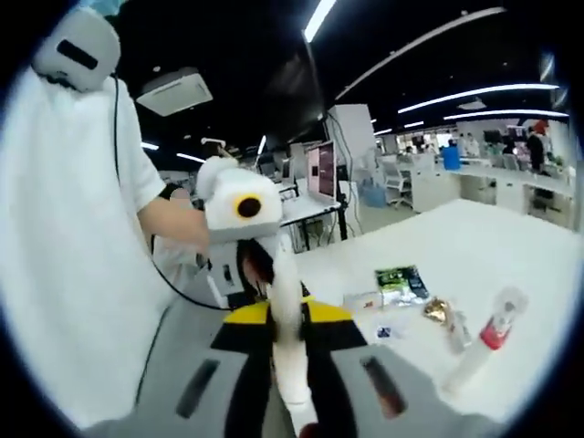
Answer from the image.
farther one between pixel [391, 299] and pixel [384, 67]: pixel [384, 67]
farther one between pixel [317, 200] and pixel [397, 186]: pixel [397, 186]
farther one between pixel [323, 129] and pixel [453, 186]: pixel [453, 186]
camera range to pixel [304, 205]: 82.2 cm
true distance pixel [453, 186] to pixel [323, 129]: 225.2 cm
